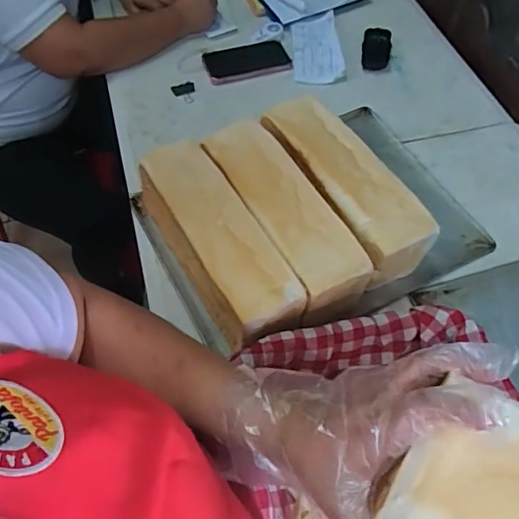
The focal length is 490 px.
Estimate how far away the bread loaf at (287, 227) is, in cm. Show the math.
Endpoints: (238, 122), (345, 310)
Actual span ≈ 30.5 cm
Span in pixels = √((345 - 238)² + (310 - 122)²) = 216 px
Distance from the camera = focal length · actual span / span in pixels = 490 · 30.5 / 216 = 69.2 cm
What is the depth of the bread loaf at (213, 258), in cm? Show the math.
Endpoints: (156, 149), (276, 329)
Actual span ≈ 28.9 cm
Span in pixels = √((276 - 156)² + (329 - 149)²) = 216 px
Distance from the camera = focal length · actual span / span in pixels = 490 · 28.9 / 216 = 65.6 cm
